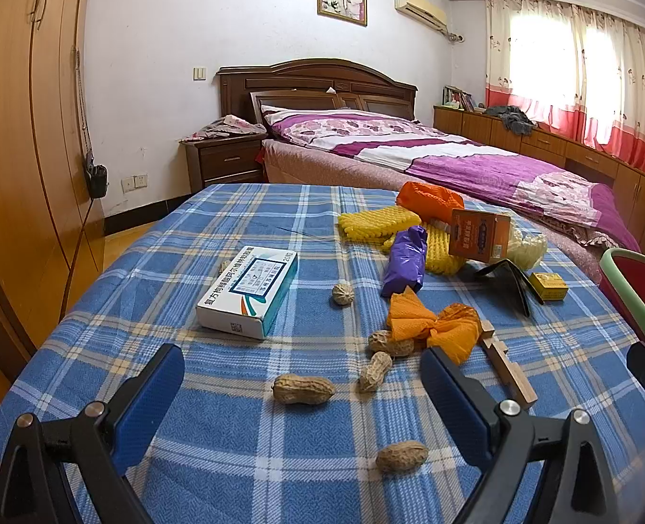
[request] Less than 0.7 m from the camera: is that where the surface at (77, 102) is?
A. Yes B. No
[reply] B
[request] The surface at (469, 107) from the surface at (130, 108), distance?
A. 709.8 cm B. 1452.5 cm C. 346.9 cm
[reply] C
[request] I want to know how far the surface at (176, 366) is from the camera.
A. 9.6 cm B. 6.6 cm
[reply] A
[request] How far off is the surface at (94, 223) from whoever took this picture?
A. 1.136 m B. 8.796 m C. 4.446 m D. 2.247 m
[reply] A
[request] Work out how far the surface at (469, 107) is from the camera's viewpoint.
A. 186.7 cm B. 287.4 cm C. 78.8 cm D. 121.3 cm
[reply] B
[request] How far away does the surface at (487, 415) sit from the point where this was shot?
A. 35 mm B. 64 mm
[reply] B
